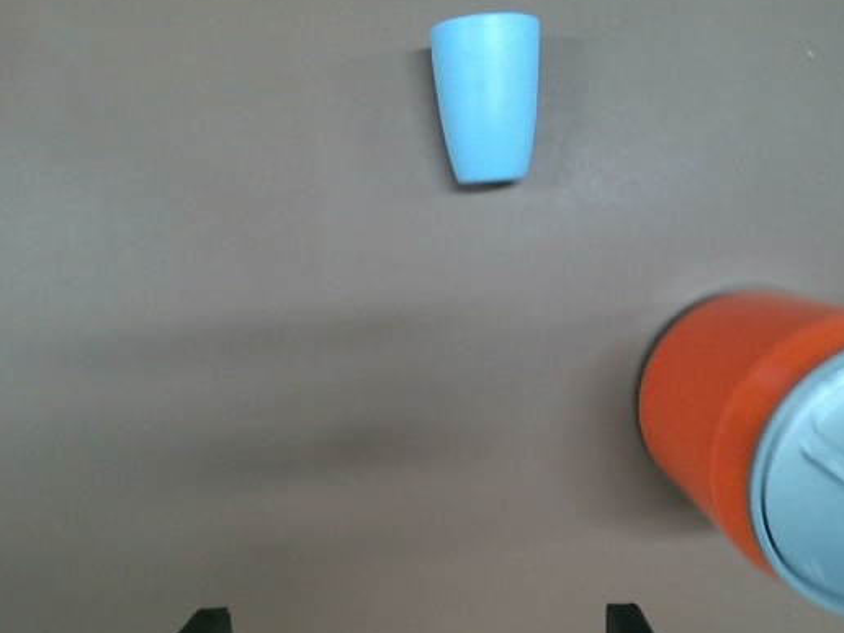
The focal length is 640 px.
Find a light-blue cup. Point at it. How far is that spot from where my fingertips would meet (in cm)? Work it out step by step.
Where the fingertips would meet: at (420, 614), depth ≈ 16.4 cm
Light-blue cup: at (484, 53), depth ≈ 42.1 cm
Ahead = object depth − fingertip depth = 42.1 − 16.4 = 25.7 cm
Right of the fingertips ≈ 2.6 cm
Down from the fingertips ≈ -28.1 cm
Total distance = √(ahead² + right² + down²) = √(25.7² + 2.6² + (-28.1)²) = 38.2 cm
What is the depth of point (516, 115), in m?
0.44
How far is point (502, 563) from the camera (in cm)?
57.5
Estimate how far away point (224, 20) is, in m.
0.48
